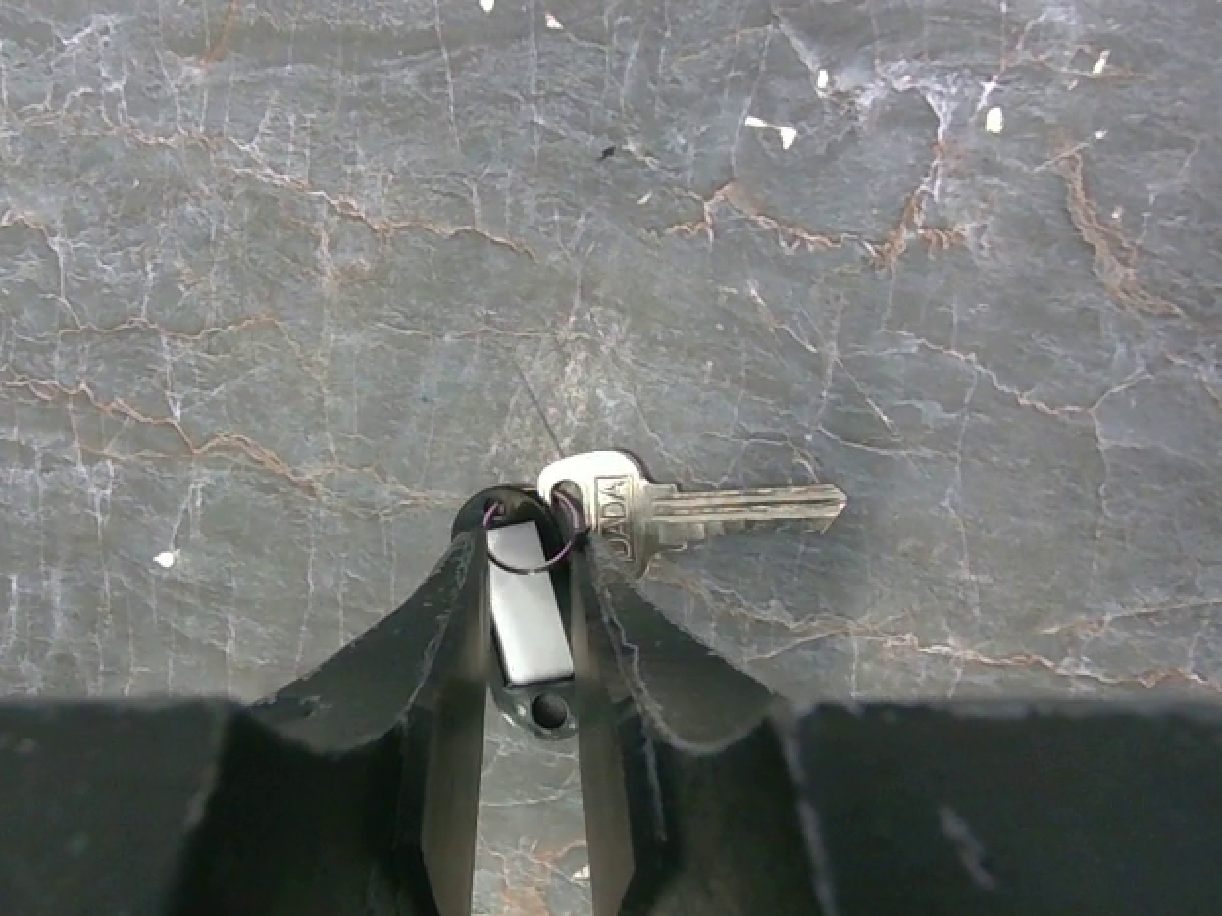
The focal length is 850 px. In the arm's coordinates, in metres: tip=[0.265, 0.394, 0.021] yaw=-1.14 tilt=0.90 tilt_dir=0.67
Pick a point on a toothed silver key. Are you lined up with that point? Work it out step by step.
Toothed silver key: pixel (650, 518)
Where the gripper would land if it went straight down: (542, 543)
Offset right in the image ≈ 0.020 m
Offset up in the image ≈ 0.005 m
Image right, in the arm's axes = (cos(yaw), sin(yaw)) = (cos(-1.14), sin(-1.14)) = (0.418, -0.909)
Image up, in the arm's axes = (-sin(yaw), cos(yaw)) = (0.909, 0.418)
Move = offset right × image right + offset up × image up = 0.020 × (0.418, -0.909) + 0.005 × (0.909, 0.418) = (0.013, -0.016) m
New position = tip + move = (0.265, 0.394) + (0.013, -0.016) = (0.278, 0.378) m
Length of the move = √(0.013² + (-0.016)²) = 0.021 m
Lined up (within 0.02 m)? 0.021 ≥ 0.02, so no
